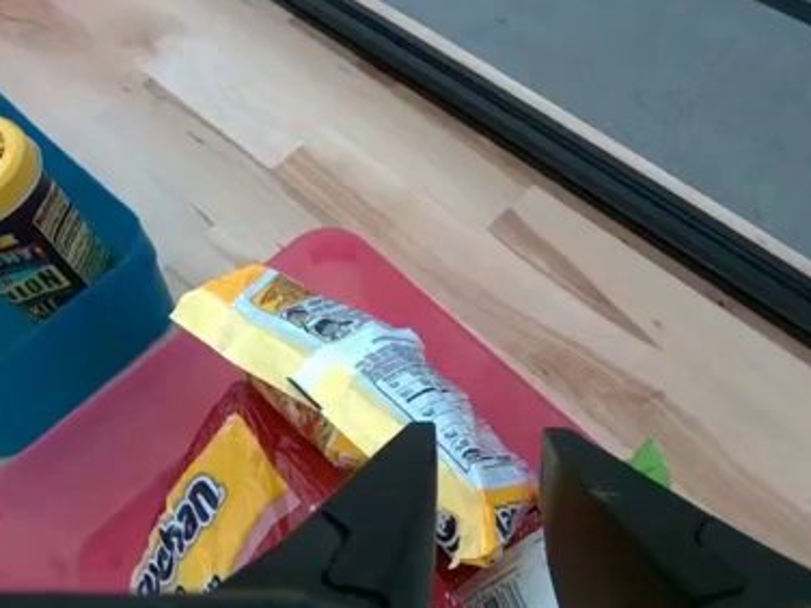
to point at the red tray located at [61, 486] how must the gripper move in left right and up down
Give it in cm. 15.2 cm left; 9.3 cm down.
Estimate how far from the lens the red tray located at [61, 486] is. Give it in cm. 27.0 cm.
